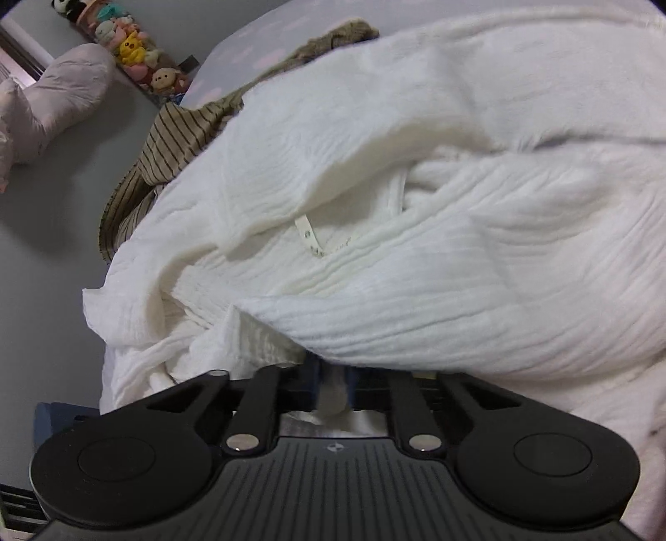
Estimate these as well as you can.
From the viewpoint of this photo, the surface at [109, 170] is 44in away.
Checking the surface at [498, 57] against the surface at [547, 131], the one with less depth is the surface at [547, 131].
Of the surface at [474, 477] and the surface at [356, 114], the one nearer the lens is the surface at [474, 477].
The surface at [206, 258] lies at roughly 7in from the camera.
